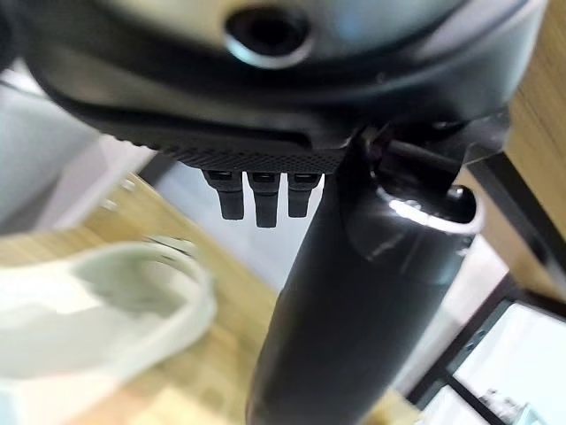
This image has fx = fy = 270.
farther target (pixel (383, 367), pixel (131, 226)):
Pixel (131, 226)
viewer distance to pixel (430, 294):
2 inches
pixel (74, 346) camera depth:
7 inches
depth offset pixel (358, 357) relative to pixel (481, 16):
1 inch
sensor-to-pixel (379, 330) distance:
2 inches
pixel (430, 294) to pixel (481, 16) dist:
2 inches
